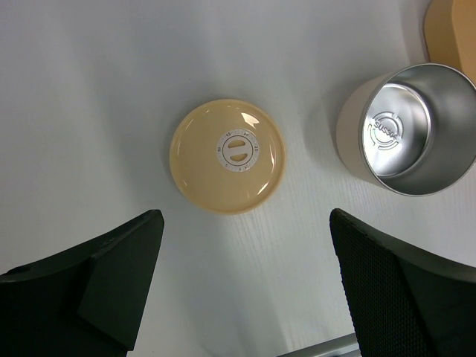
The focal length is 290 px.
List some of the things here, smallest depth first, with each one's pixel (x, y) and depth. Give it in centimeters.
beige round lid: [227, 156], 28.7 cm
stainless steel cup: [411, 131], 30.9 cm

